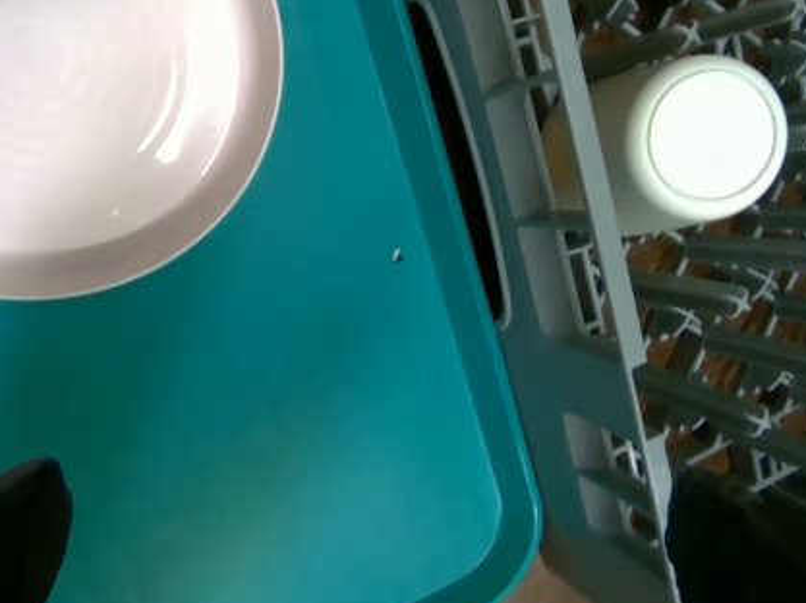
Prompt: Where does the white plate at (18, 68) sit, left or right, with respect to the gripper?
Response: left

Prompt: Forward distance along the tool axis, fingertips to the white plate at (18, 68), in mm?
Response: 180mm

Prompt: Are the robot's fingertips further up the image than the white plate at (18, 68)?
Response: no

